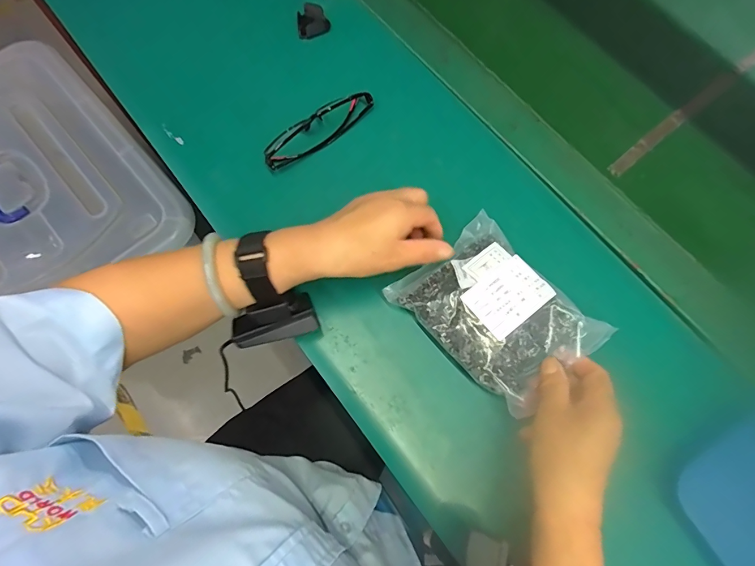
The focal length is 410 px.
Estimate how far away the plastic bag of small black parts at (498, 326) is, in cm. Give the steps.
Endpoints: (390, 284), (531, 414)
True size ≈ 17.0 cm
Size in the image = sqrt((531 - 390)^2 + (414 - 284)^2) = 192 px
Depth = focal length * true size / size in the image = 410 * 17.0 / 192 = 36.3 cm
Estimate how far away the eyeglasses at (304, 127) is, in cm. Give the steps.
Endpoints: (265, 163), (372, 96)
True size ≈ 13.4 cm
Size in the image = sqrt((372 - 265)^2 + (163 - 96)^2) = 126 px
Depth = focal length * true size / size in the image = 410 * 13.4 / 126 = 43.6 cm
